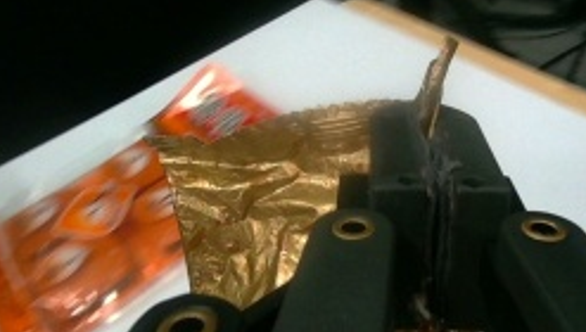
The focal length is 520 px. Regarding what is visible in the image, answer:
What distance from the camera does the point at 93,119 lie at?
0.555 m

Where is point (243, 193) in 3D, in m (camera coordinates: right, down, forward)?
(-0.012, 0.007, 0.137)

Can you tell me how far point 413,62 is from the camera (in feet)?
1.659

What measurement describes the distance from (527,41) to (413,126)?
1622 millimetres

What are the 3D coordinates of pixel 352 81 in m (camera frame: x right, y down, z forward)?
(0.060, -0.084, 0.505)

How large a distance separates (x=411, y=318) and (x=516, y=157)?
345 mm

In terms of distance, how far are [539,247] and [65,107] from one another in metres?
1.181

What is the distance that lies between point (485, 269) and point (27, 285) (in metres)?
0.388

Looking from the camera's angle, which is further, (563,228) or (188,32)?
(188,32)

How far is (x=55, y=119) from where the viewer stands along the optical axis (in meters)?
1.124

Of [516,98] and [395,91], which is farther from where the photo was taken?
[395,91]

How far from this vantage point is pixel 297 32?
0.595 metres

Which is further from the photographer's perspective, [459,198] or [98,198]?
[98,198]

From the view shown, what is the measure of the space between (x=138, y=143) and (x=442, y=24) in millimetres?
1362

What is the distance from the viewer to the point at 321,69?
20.91 inches

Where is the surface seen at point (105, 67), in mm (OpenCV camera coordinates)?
(-394, -213, 1153)

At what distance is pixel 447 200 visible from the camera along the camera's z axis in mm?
79

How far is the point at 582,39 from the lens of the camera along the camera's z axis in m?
1.453

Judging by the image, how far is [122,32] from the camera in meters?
1.149

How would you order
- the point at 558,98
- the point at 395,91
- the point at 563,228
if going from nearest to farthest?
the point at 563,228, the point at 558,98, the point at 395,91

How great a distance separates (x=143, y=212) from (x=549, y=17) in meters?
1.534

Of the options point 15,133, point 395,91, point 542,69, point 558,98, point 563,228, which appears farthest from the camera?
point 542,69

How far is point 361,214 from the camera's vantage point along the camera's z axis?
0.076 metres
